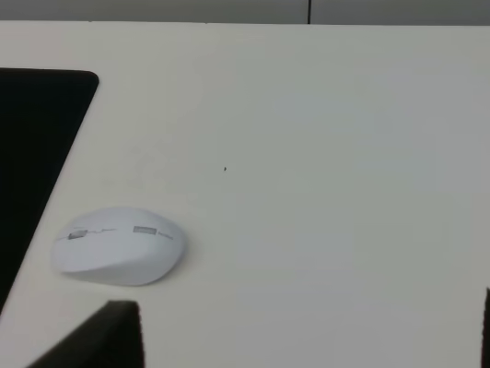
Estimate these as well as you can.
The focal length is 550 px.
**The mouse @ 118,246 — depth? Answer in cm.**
38.5 centimeters, roughly.

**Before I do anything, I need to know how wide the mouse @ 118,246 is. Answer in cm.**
Something like 5.6 centimeters.

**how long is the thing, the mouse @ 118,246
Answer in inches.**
Somewhere around 3.5 inches.

